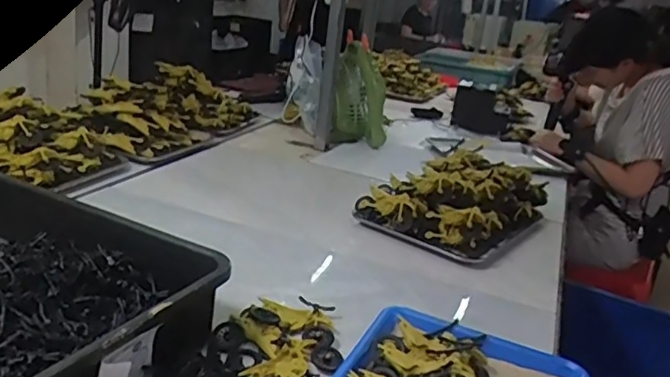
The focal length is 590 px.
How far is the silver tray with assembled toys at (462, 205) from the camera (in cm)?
110.5
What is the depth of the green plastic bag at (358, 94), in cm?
153.3
